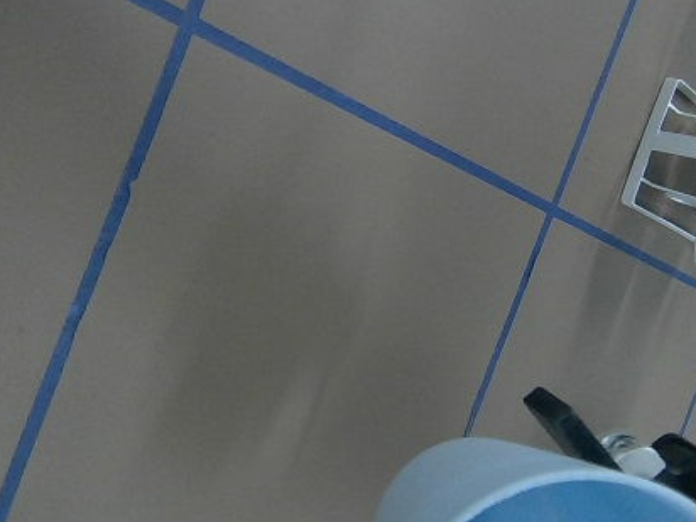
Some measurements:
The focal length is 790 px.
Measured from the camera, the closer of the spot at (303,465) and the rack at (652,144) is the spot at (303,465).
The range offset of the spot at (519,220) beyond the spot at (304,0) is 0.19 m.
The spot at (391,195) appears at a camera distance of 0.60 m.
